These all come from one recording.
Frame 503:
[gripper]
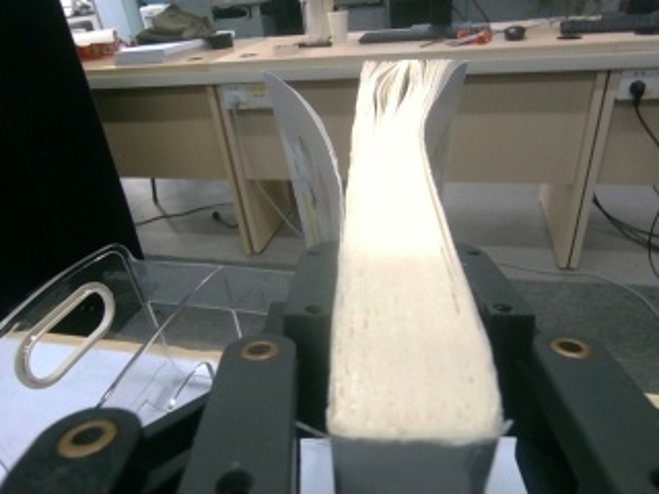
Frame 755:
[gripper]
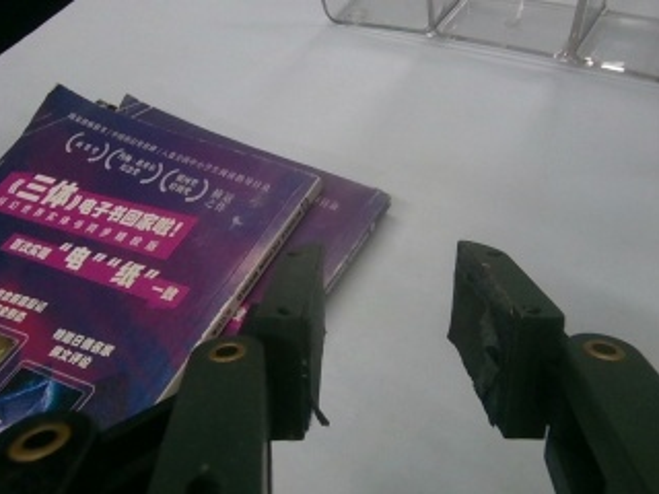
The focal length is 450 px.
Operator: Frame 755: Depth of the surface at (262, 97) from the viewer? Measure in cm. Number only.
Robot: 27
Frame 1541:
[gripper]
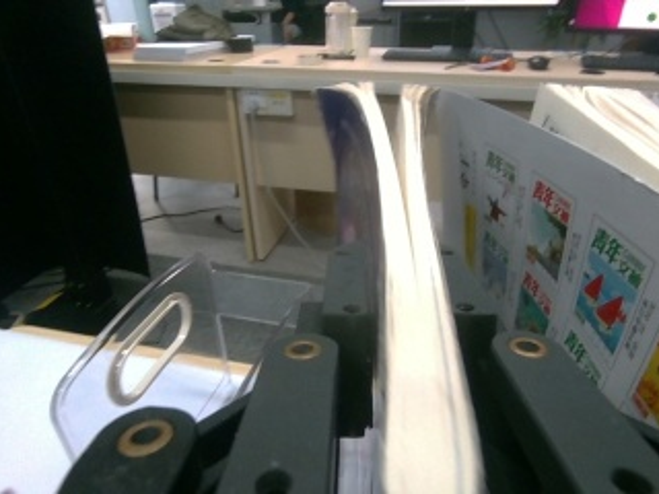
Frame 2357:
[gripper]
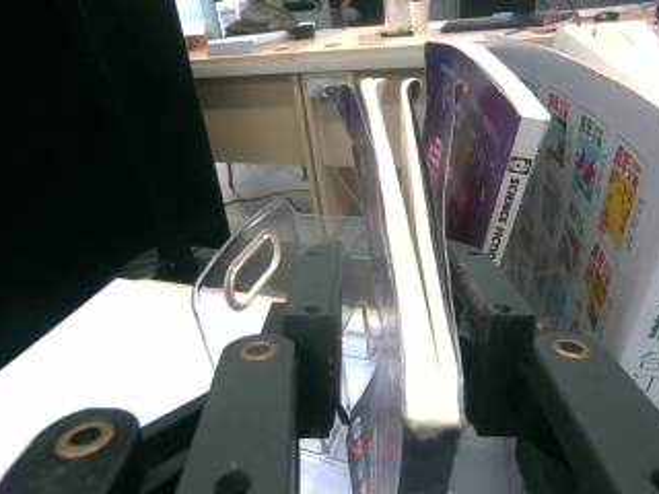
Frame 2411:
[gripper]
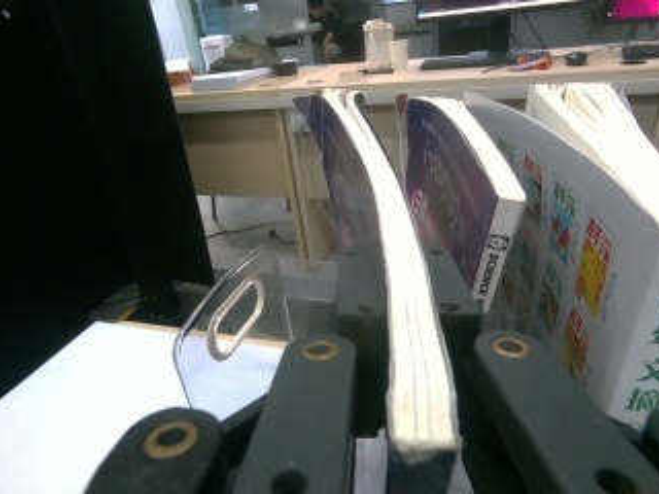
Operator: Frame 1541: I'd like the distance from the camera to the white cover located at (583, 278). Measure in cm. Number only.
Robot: 13
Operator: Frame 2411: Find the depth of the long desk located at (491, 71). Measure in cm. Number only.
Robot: 138
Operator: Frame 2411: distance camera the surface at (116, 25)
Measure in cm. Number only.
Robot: 120
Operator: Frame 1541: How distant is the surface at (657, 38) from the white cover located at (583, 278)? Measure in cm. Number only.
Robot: 171
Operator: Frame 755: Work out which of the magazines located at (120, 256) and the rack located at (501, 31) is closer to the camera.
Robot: magazines
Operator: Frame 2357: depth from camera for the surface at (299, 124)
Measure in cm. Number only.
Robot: 165
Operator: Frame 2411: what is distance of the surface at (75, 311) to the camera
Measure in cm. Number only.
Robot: 150
